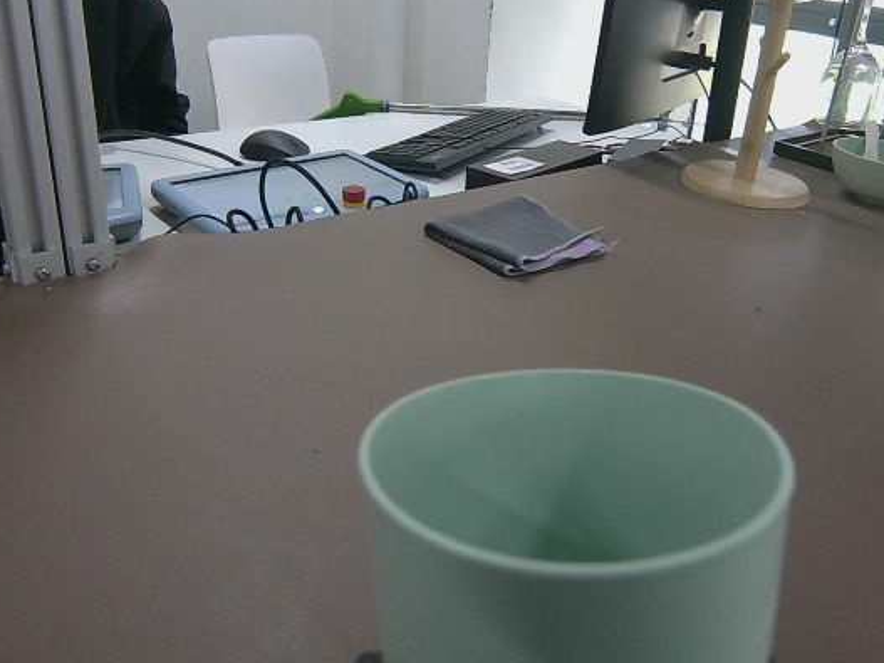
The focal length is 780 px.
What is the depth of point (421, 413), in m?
0.163
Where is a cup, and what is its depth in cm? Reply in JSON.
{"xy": [576, 512], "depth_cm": 17.5}
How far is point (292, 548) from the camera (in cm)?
34.8
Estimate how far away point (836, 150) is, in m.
0.908
